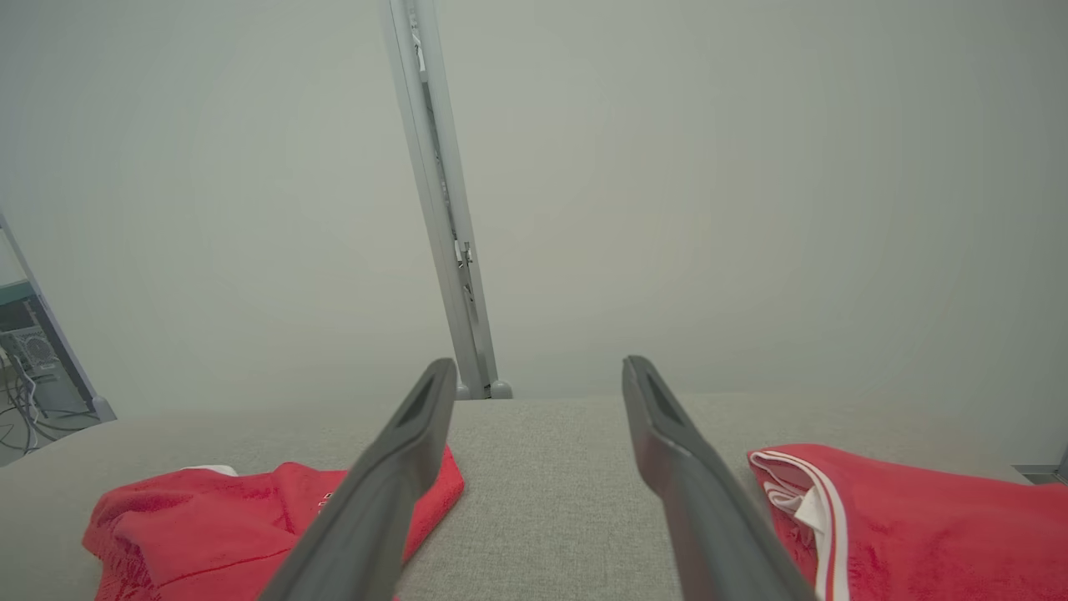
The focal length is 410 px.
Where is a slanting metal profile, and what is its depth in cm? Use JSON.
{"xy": [435, 151], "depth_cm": 64.9}
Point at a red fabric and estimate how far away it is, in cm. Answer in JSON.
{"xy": [194, 531], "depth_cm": 23.2}
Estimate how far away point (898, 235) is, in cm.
54.6
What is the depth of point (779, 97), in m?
0.53
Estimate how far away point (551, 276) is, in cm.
67.3
